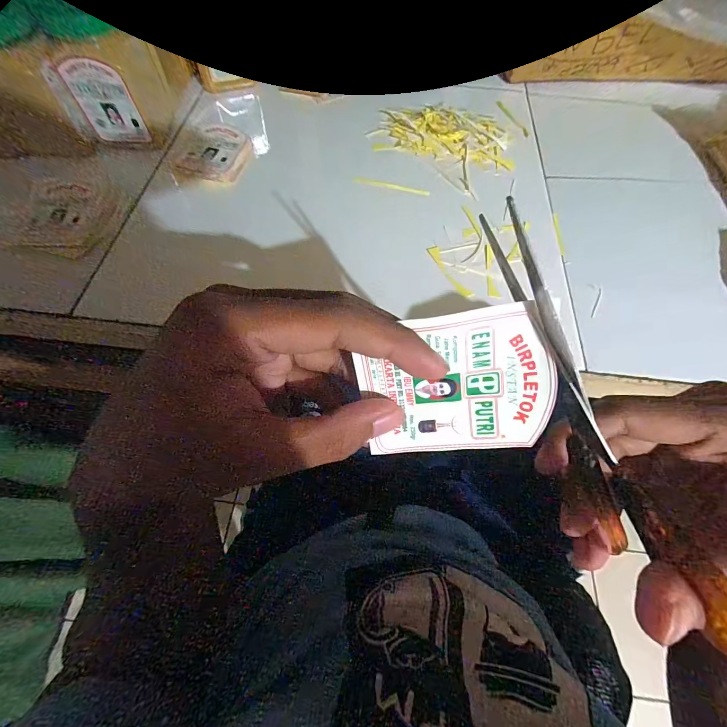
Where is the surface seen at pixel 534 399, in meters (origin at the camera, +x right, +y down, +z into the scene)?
(0.067, 0.014, 0.134)

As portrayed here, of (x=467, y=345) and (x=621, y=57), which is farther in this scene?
(x=621, y=57)

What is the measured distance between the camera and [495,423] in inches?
5.54

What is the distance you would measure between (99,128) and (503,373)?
0.429 meters

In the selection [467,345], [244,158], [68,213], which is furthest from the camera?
[244,158]

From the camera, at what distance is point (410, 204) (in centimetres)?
33.8

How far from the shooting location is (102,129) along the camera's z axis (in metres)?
0.330

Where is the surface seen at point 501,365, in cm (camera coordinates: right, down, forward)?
(5.3, 0.1, 13.4)

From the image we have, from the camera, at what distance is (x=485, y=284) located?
0.970ft

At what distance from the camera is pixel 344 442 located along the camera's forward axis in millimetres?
130

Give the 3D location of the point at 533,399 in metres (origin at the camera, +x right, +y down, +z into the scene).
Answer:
(0.067, 0.014, 0.134)

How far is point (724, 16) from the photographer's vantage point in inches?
15.76

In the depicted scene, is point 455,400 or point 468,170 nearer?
point 455,400

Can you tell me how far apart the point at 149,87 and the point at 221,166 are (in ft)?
0.342

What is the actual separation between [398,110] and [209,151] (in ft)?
0.715

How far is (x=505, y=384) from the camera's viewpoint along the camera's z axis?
13.6 cm

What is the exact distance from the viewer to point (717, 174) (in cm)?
37.3

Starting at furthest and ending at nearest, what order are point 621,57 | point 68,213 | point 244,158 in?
point 621,57
point 244,158
point 68,213

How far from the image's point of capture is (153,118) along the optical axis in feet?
1.118

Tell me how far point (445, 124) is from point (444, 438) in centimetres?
38.7

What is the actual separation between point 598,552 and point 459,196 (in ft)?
1.023

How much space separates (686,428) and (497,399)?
2.92 inches
